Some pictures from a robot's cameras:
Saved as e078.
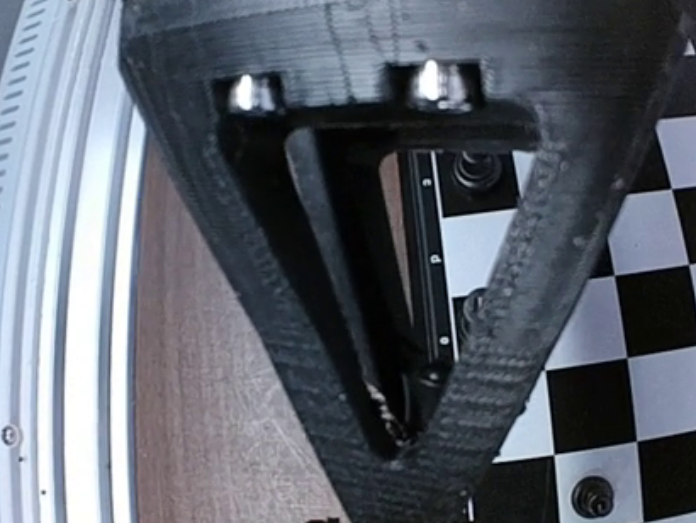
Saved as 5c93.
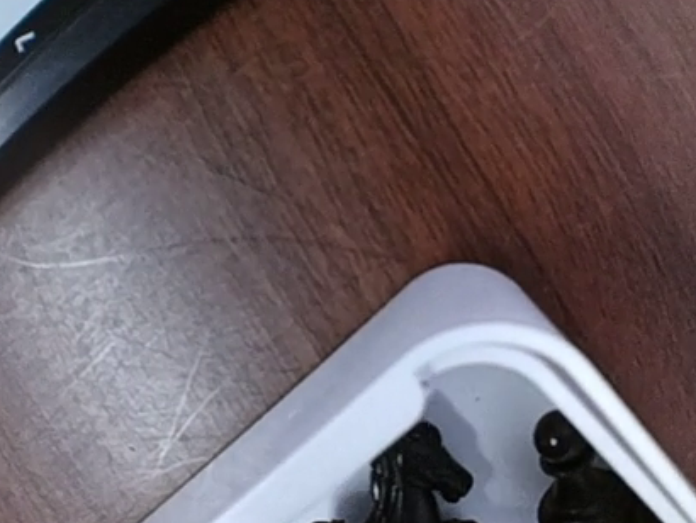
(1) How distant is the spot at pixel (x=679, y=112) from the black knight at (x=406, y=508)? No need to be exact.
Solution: 3 in
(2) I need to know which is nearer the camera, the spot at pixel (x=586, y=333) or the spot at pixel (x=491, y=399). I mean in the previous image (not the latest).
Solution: the spot at pixel (x=491, y=399)
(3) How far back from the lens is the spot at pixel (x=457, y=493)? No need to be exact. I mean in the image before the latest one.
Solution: 3 in
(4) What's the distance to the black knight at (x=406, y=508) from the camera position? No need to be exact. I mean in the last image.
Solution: 3 in
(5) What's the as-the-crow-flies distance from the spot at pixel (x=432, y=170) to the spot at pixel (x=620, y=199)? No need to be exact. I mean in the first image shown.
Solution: 7 in
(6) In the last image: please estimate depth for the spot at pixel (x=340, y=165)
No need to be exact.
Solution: 4 in
